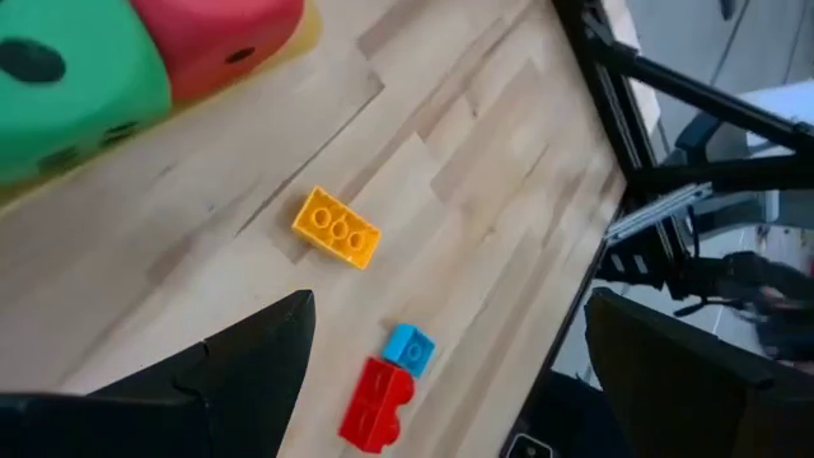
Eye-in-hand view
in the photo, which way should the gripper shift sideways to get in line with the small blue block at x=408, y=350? Left.
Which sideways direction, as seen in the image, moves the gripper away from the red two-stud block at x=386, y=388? Right.
